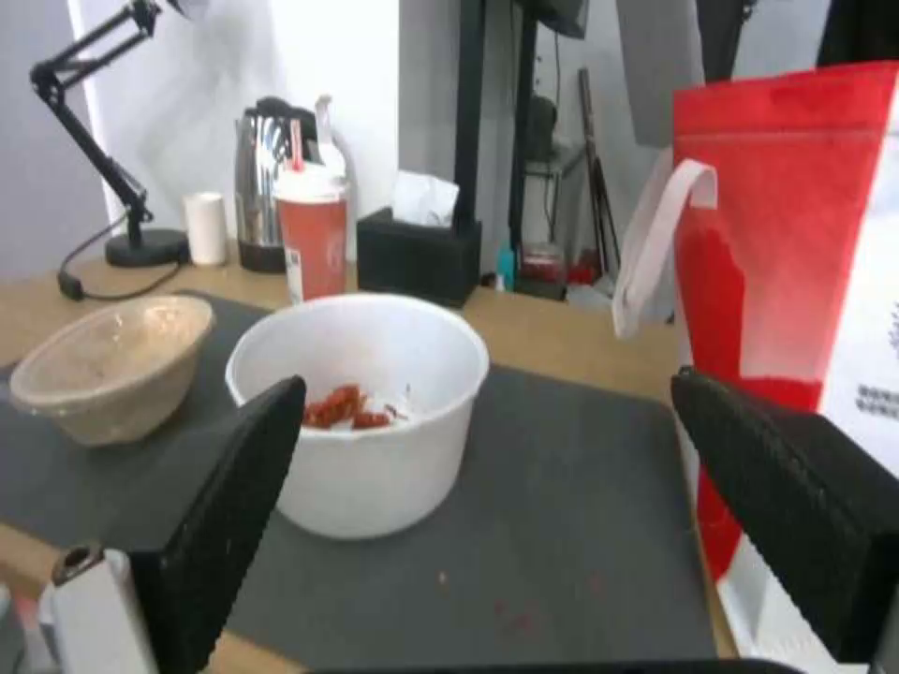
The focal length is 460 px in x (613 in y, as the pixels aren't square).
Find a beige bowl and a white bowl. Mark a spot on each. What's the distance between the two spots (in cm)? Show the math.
Beige bowl: at (148, 333), depth ≈ 54.1 cm
White bowl: at (357, 483), depth ≈ 34.8 cm
Offset across the image ≈ 30.4 cm
Depth offset = 54.1 − 34.8 = 19.3 cm
Total distance = √(offset across the image² + depth offset²) = √(30.4² + 19.3²) = 36.0 cm
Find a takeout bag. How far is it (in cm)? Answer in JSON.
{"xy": [773, 193], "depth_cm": 27.3}
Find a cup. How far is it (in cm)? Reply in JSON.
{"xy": [204, 207], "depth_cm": 84.6}
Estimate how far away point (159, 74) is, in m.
1.027
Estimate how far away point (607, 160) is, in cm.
292.0
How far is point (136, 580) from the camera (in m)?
0.068
